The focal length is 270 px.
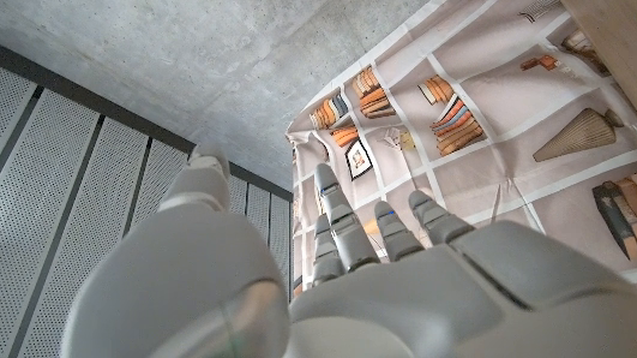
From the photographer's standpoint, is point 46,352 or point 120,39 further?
point 120,39

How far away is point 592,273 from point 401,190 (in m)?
0.672

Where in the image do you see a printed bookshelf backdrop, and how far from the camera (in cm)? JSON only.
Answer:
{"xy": [511, 106], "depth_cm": 62.2}

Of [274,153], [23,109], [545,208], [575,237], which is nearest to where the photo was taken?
[575,237]

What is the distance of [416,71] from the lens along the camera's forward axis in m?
0.849

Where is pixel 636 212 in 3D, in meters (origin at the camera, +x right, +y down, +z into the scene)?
(0.528, 0.051, 0.428)

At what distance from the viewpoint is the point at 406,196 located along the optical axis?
685 mm

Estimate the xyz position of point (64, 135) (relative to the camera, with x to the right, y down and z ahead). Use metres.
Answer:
(-1.006, -0.156, 1.093)

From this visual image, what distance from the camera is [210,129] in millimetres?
1450

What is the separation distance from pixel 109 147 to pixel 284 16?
91.6 cm

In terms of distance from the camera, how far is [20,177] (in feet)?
3.127

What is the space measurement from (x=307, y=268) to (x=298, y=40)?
79.4 centimetres

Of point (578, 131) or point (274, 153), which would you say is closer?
point (578, 131)

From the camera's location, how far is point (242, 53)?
3.652 ft

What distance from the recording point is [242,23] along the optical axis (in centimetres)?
102.1

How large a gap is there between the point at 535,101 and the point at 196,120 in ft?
4.523

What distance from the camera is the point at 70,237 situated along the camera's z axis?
991mm

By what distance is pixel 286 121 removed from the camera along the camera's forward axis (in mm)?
1423
